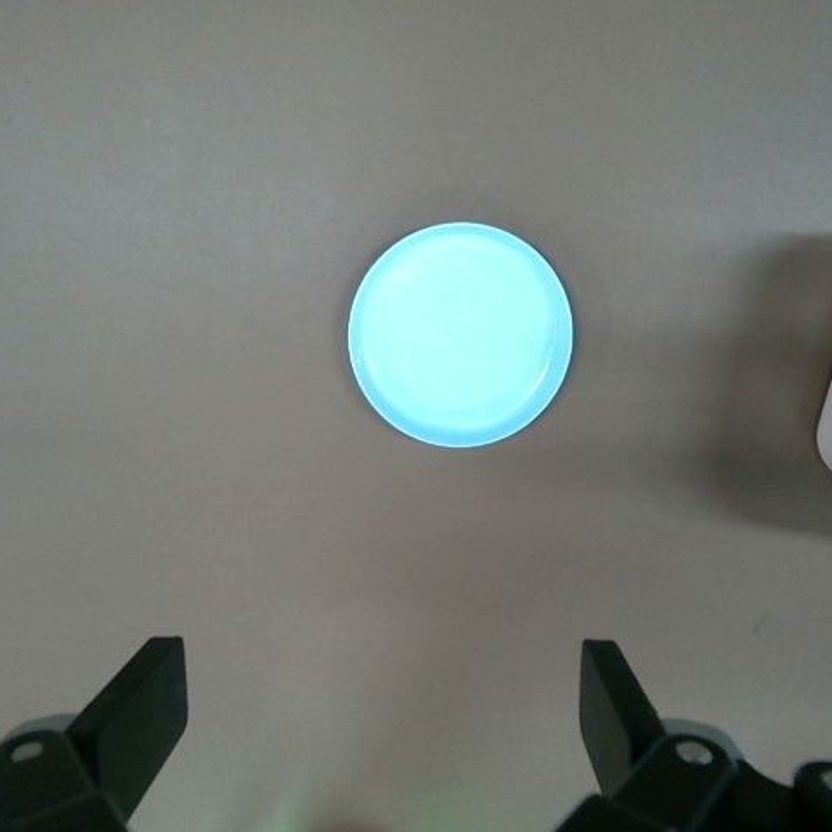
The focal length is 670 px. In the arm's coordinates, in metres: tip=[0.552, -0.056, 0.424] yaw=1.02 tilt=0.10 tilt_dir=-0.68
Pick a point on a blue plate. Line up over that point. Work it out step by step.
Blue plate: at (460, 316)
Going straight down, the gripper lands at: (419, 402)
Gap right in the image ≈ 0.035 m
Gap up in the image ≈ 0.073 m
Image right, in the arm's axes = (cos(yaw), sin(yaw)) = (cos(1.02), sin(1.02)) = (0.523, 0.852)
Image up, in the arm's axes = (-sin(yaw), cos(yaw)) = (-0.852, 0.523)
Move = gap right · image right + gap up · image up = 0.035 · (0.523, 0.852) + 0.073 · (-0.852, 0.523) = (-0.044, 0.068) m
New position = tip + move = (0.552, -0.056) + (-0.044, 0.068) = (0.508, 0.012) m
Distance to move = √((-0.044)² + 0.068²) = 0.081 m
Already lined up (within 0.02 m)? 0.081 ≥ 0.02, so no
